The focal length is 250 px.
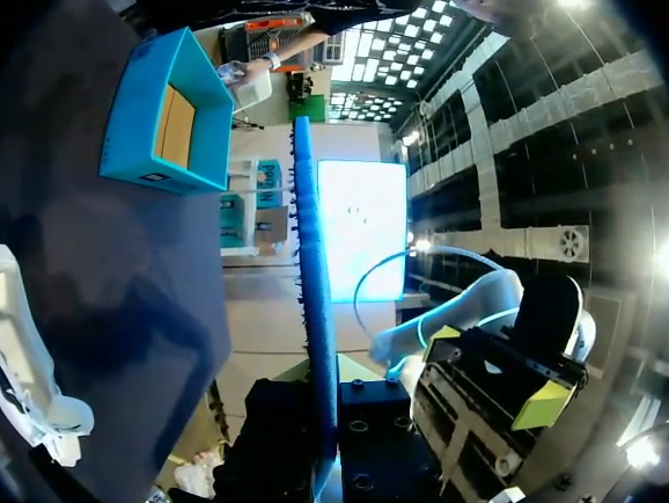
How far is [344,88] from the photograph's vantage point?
247.59 inches

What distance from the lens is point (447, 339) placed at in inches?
6.68

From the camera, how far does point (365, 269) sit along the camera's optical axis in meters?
1.815

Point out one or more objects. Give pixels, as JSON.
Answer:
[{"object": "blue insole", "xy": [311, 257]}]

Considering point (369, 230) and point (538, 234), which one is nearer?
point (369, 230)

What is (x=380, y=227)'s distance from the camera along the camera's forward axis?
178.6 centimetres

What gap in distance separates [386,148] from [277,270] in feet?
21.396

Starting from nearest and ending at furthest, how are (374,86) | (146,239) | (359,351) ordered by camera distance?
(146,239)
(359,351)
(374,86)

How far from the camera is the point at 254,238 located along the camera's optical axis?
5.838 feet

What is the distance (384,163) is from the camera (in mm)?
1731

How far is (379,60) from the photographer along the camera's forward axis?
5.132 metres

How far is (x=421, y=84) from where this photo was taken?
5.902m

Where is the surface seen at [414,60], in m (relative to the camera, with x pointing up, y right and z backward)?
(5.232, 2.209, -4.924)

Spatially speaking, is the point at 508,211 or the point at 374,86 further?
the point at 374,86

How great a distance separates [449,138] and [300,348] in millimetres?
5944

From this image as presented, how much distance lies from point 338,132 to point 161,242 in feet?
7.837

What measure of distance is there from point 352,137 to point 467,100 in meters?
4.247

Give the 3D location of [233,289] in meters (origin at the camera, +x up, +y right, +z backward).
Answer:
(-0.343, -0.937, -2.113)
